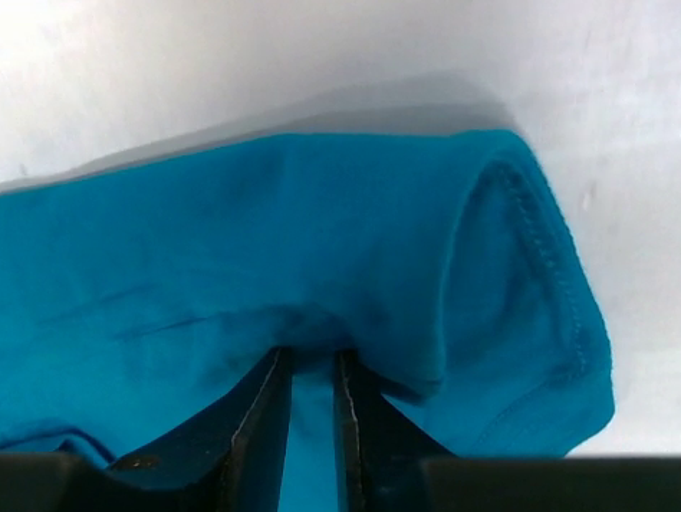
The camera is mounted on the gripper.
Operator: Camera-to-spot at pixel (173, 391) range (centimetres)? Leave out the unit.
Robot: 15.3
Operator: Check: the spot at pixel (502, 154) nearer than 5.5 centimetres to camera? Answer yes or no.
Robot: no
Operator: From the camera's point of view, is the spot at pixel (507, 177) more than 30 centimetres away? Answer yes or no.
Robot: no
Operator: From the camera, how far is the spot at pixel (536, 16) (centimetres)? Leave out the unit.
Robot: 9.8
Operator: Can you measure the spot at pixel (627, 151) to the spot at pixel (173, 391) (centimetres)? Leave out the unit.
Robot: 12.4
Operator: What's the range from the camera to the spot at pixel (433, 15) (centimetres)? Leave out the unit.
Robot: 10.0
